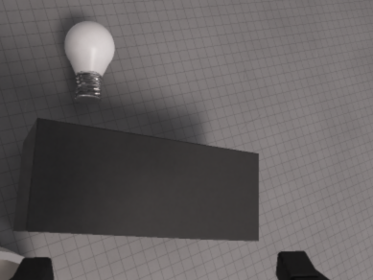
The scene depth at the box near [134, 185] is 21.4 centimeters.
The distance from the camera to the bulb near [89, 59] is 25.6 centimeters.
The straight-line distance between the bulb near [89, 59] and point [291, 72] is 19.8 centimeters.
Between point [151, 0] and point [291, 72], the one more in the foreground is point [151, 0].
Point [294, 162] sits 35.7 centimeters from the camera.
Measured from the camera, point [268, 206] is 33.4 centimeters away.
Point [14, 136] is at a depth of 25.1 centimeters.
For point [231, 259] versus point [121, 170], the deeper object is point [231, 259].
